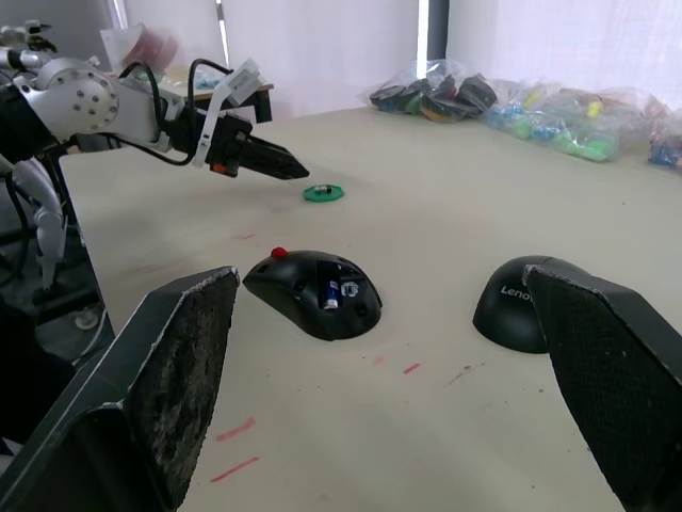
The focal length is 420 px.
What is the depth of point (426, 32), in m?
1.11
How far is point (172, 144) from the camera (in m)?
0.42
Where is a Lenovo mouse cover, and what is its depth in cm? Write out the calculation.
Position in the image: (321, 290)
Opposite edges: (294, 322), (342, 258)
Span in pixels = sqrt((342 - 294)**2 + (322 - 258)**2) = 80 px
Physical span ~ 5.7 cm
Depth = focal length * physical span / span in pixels = 420 * 5.7 / 80 = 29.9 cm
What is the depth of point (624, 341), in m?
0.07
